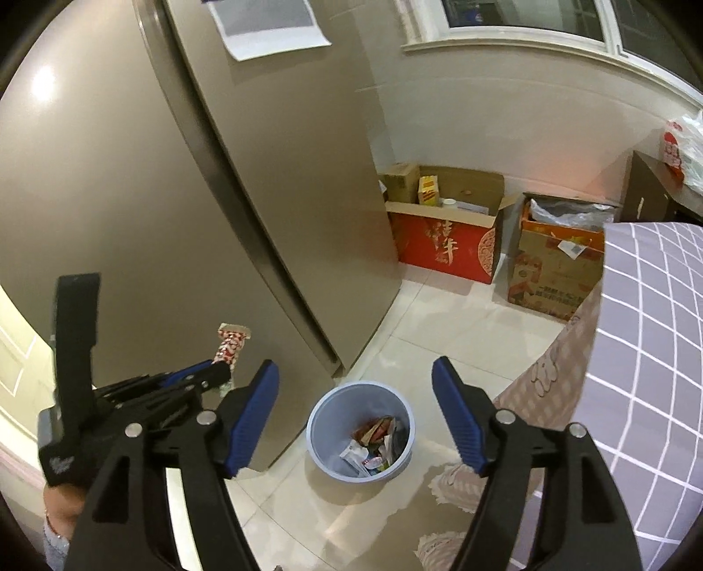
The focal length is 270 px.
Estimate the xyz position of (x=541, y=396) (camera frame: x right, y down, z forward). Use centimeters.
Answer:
(18.9, 10.3, 21.0)

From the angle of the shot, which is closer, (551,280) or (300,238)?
(300,238)

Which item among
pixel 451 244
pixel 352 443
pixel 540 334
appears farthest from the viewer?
pixel 451 244

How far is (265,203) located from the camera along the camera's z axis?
1.656ft

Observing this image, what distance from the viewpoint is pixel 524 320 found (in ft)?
2.907

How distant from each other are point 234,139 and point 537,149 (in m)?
0.972

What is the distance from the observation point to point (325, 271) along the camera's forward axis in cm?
72.1

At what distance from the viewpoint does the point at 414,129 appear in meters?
0.973

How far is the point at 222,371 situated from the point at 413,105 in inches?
44.39

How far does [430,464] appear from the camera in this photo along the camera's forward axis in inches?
25.59

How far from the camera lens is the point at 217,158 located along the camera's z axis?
0.417 m

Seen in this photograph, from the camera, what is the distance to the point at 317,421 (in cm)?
61.2

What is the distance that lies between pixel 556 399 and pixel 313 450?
1.687 ft

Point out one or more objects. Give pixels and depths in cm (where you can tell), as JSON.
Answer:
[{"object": "cardboard box", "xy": [552, 272], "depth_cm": 73.9}, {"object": "bin", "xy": [323, 422], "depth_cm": 63.3}, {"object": "checked cloth", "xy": [651, 351]}, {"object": "beige fridge", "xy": [263, 198], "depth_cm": 49.8}, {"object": "wrapper", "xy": [230, 344], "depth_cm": 23.4}, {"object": "red box", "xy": [443, 250], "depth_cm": 107.3}]

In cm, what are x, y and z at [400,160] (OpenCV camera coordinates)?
(21.9, -61.3, 113.4)

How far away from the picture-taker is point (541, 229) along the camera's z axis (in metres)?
0.710

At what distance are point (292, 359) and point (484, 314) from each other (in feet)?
2.385
